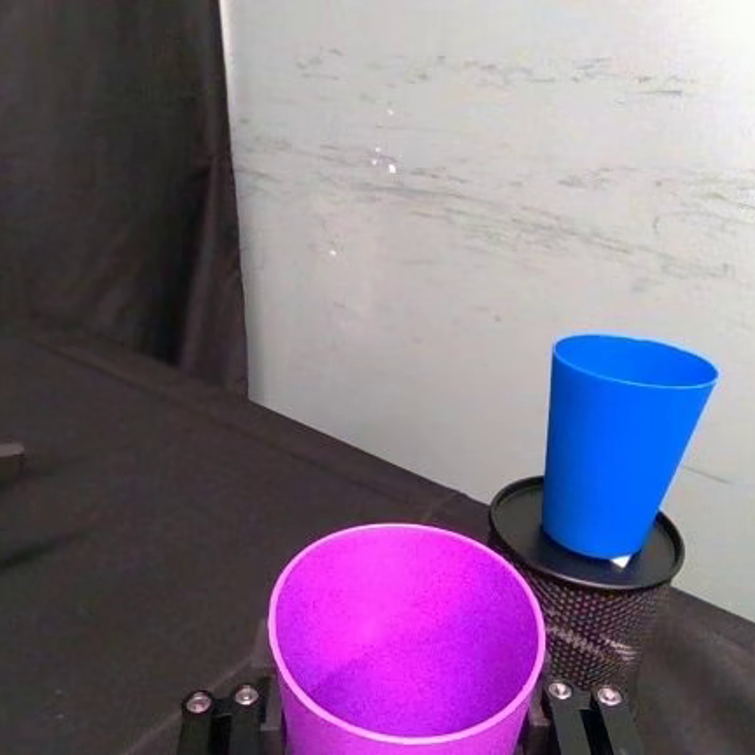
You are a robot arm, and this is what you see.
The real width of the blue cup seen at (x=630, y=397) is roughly 51 mm.
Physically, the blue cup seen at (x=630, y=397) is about 95 mm in length.
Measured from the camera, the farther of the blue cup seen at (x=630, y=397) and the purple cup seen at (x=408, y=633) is the blue cup.
